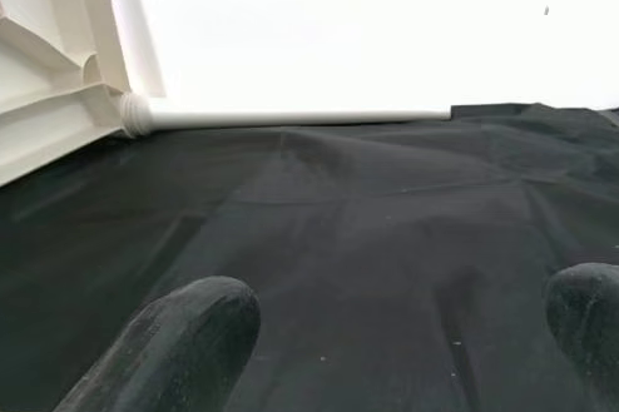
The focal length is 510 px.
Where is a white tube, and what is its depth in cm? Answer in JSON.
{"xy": [144, 114], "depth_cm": 60.9}
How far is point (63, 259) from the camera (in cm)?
27.4
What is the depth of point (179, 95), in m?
0.642
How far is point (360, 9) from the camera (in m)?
0.573
